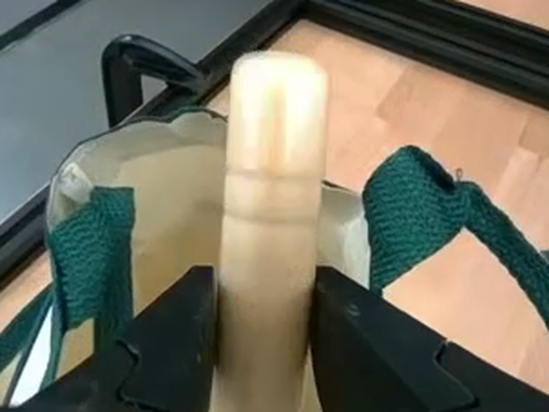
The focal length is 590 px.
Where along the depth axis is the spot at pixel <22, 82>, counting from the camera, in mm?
1707
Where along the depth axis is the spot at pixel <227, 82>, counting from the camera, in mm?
421
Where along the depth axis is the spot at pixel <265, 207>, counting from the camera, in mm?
96
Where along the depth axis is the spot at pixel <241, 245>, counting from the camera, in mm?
98
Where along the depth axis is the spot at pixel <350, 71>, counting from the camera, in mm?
455
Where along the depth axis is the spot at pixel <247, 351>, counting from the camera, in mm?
99
